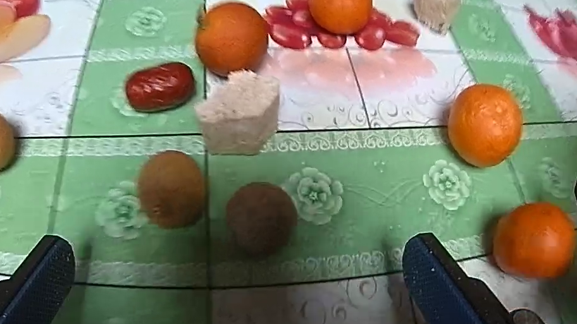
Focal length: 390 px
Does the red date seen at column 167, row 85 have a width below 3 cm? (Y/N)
Y
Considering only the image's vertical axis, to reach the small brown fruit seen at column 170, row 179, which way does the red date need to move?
down
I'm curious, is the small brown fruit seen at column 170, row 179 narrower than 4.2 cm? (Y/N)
Y
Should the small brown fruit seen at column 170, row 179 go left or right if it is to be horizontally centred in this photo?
right
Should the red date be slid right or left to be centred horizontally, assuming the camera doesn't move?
right
